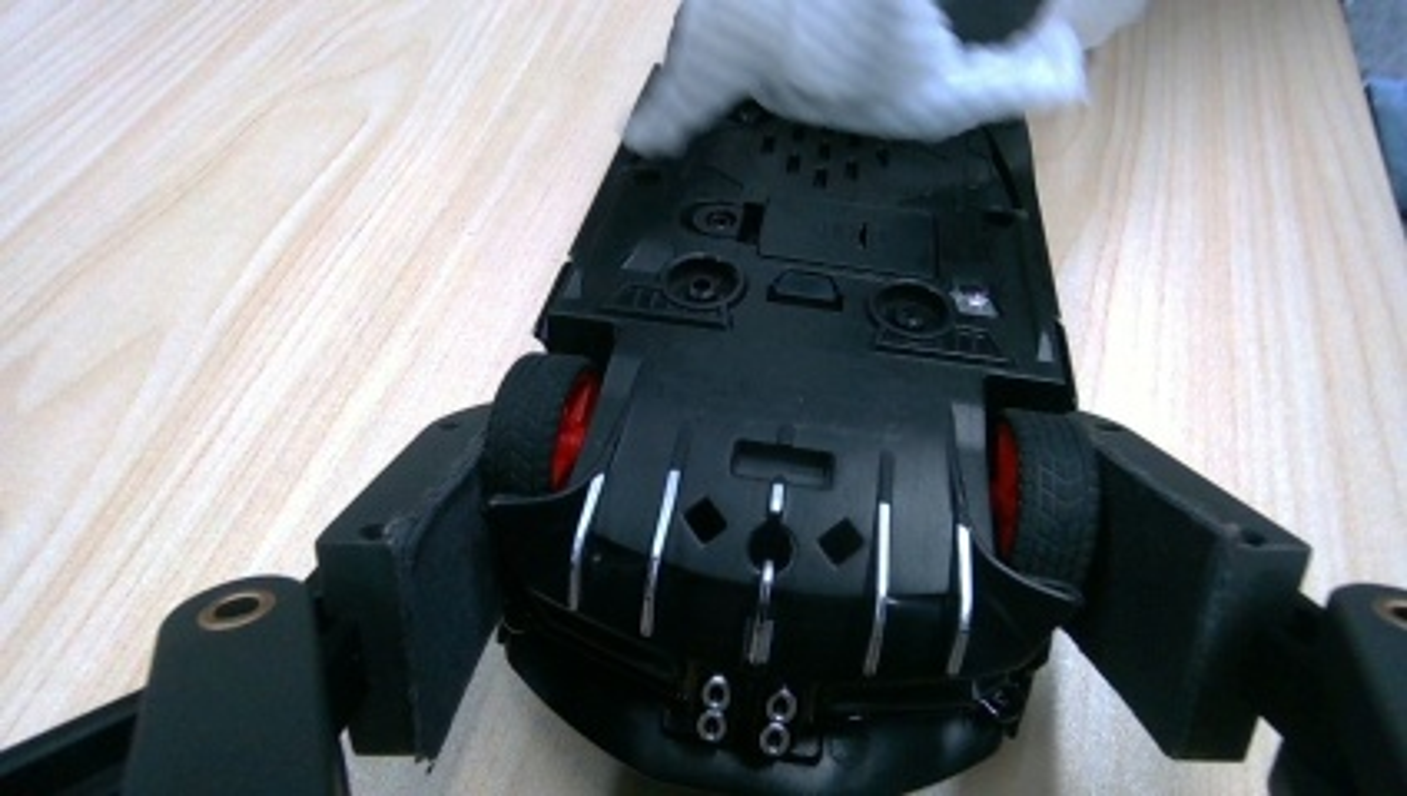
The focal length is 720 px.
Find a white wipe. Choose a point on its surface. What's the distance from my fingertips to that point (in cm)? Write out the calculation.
Where the fingertips would meet: pixel (764, 446), depth ≈ 11.4 cm
White wipe: pixel (851, 64), depth ≈ 10.8 cm
Forward = object depth - fingertip depth = 10.8 - 11.4 = -0.6 cm
Right of the fingertips ≈ 1.3 cm
Down from the fingertips ≈ -5.8 cm
Distance = √(forward² + right² + down²) = √((-0.6)² + 1.3² + (-5.8)²) = 6.0 cm
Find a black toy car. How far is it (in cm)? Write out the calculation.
Position in the image: (788, 459)
Edge pixels: (486, 449), (1086, 449)
Size in the image = 1086 - 486 = 600 px
Real size ≈ 6.2 cm
Distance from the camera = focal length · real size / size in the image = 720 · 6.2 / 600 = 7.4 cm
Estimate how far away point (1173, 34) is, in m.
0.179
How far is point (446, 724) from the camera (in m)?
0.071
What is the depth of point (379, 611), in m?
0.062
